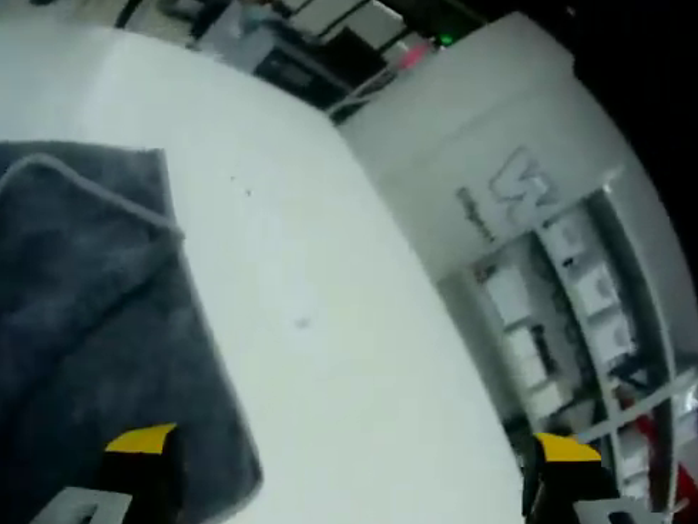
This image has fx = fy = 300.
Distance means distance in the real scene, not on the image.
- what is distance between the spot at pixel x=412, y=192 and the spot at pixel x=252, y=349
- Approximately 243.2 centimetres.
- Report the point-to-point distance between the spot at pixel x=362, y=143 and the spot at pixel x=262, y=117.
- Approximately 222.0 centimetres.
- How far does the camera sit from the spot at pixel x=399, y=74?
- Approximately 241.9 centimetres.
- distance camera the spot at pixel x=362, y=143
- Approximately 266.0 centimetres.
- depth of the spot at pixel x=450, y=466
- Approximately 42.5 centimetres.
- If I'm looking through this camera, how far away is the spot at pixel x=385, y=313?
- Approximately 53.1 centimetres.
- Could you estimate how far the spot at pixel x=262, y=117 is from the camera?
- Approximately 60.6 centimetres.
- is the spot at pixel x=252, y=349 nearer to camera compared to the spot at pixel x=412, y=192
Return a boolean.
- True
